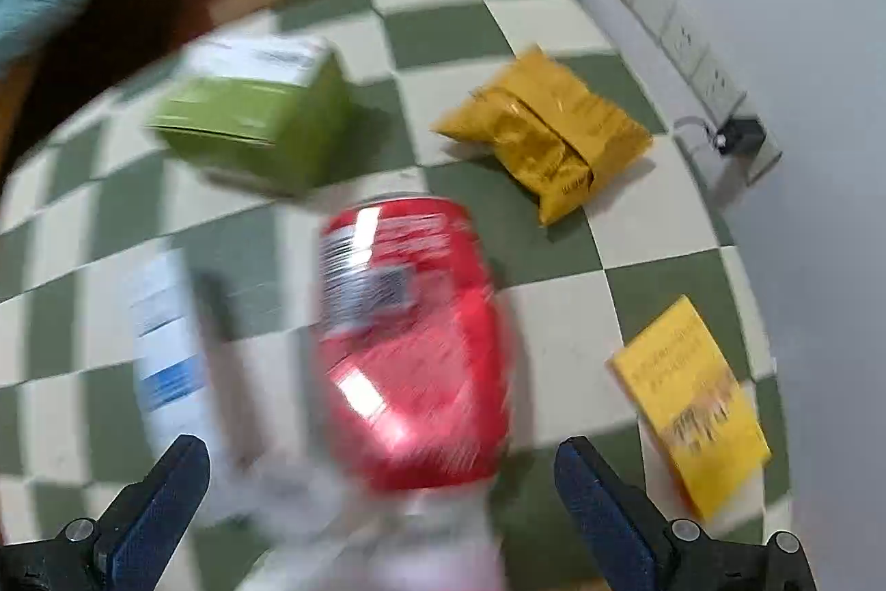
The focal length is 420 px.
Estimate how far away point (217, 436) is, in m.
0.17
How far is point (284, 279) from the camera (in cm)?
22.0
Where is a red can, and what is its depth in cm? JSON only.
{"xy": [409, 332], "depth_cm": 14.4}
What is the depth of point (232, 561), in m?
0.19
